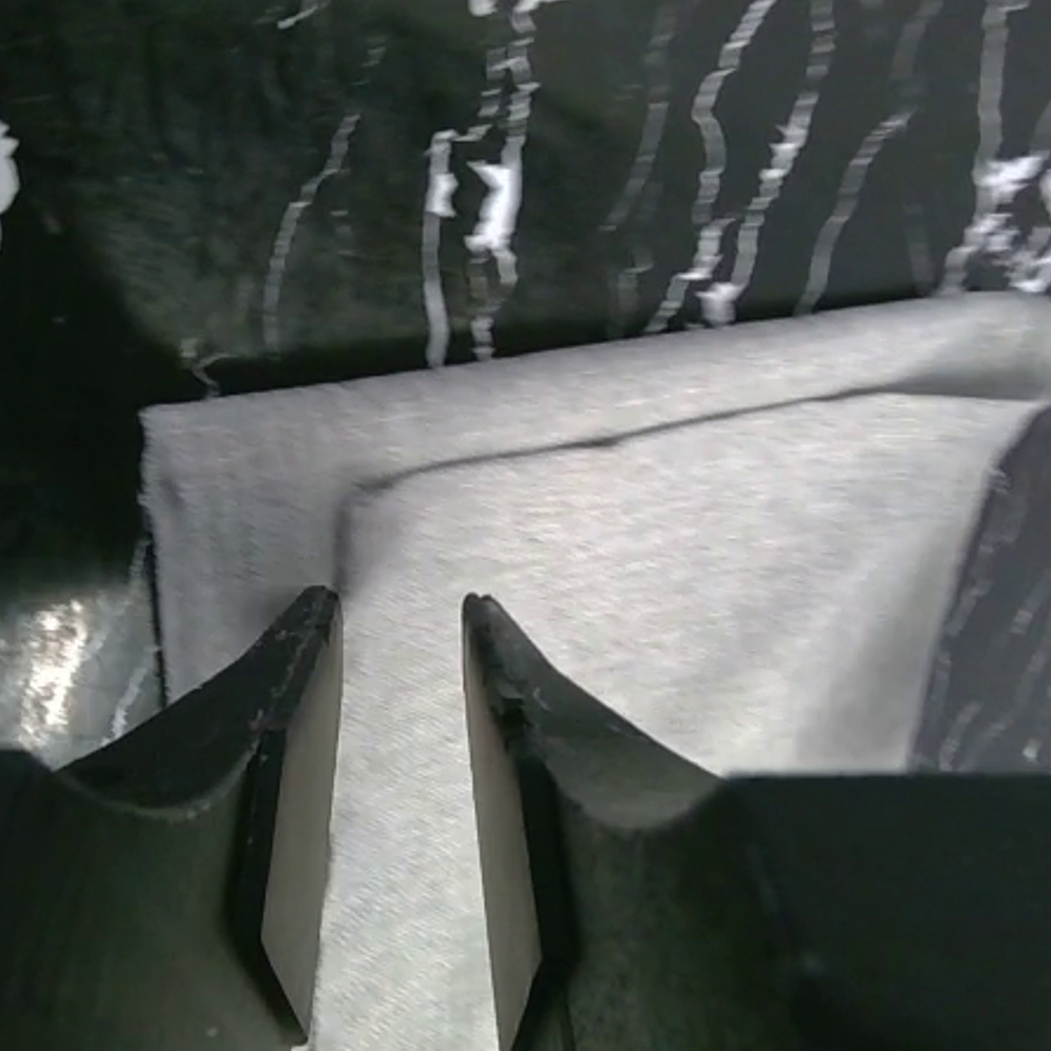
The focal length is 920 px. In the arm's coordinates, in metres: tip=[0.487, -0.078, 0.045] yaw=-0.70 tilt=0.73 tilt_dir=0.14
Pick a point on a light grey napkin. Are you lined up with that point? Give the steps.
Light grey napkin: pixel (723, 523)
Where the gripper would land if it went straight down: (339, 562)
Gap right in the picture ≈ 0.099 m
Gap up in the picture ≈ -0.008 m (measured in the arm's xy plane; from this camera angle, the point appears above the landing spot)
Picture right, in the arm's axes = (cos(yaw), sin(yaw)) = (cos(-0.70), sin(-0.70)) = (0.765, -0.644)
Picture up, in the arm's axes = (-sin(yaw), cos(yaw)) = (0.644, 0.765)
Move = gap right * picture right + gap up * picture up = 0.099 * (0.765, -0.644) + (-0.008) * (0.644, 0.765) = (0.071, -0.070) m
Goal = tip + move = (0.487, -0.078) + (0.071, -0.070) = (0.558, -0.148) m
Distance to move = sqrt(0.071^2 + (-0.070)^2) = 0.100 m
Lined up (within 0.02 m)? 0.100 >= 0.02, so no
